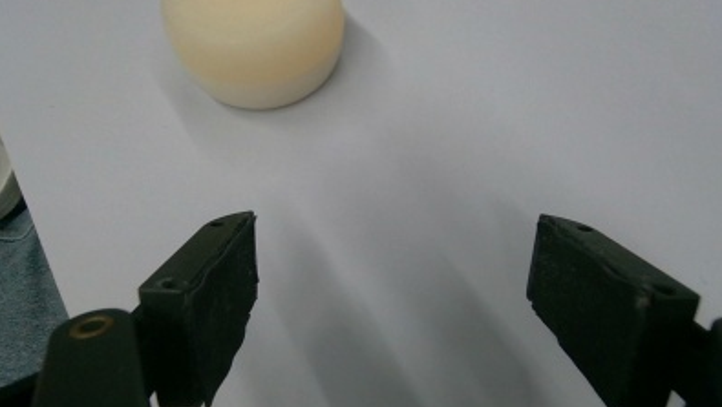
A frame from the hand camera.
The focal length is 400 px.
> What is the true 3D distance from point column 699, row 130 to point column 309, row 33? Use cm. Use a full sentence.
The distance of point column 699, row 130 from point column 309, row 33 is about 14.3 centimeters.
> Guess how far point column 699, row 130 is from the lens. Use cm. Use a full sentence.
Looking through the camera, point column 699, row 130 is about 14.3 centimeters away.
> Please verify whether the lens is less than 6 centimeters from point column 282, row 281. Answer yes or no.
No
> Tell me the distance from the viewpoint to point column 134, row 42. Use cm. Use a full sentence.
Looking through the camera, point column 134, row 42 is about 17.8 centimeters away.
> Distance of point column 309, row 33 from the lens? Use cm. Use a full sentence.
The distance from the camera to point column 309, row 33 is 13.8 centimeters.
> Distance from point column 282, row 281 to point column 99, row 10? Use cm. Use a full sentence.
The vector from point column 99, row 10 to point column 282, row 281 has a length of 16.9 centimeters.
